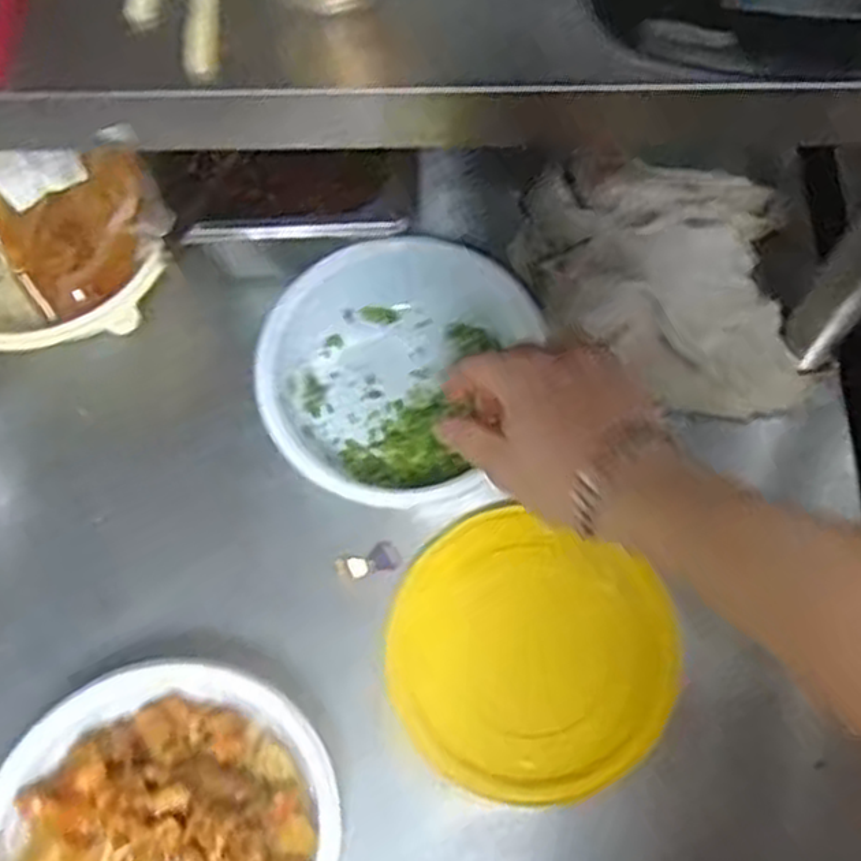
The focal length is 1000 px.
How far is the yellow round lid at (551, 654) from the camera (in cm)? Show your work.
Edges: (517, 504), (517, 806)
Physical size ≈ 17.0 cm
Size in the image = 806 − 504 = 302 px
Distance = focal length × physical size / size in the image = 1000 × 17.0 / 302 = 56.3 cm
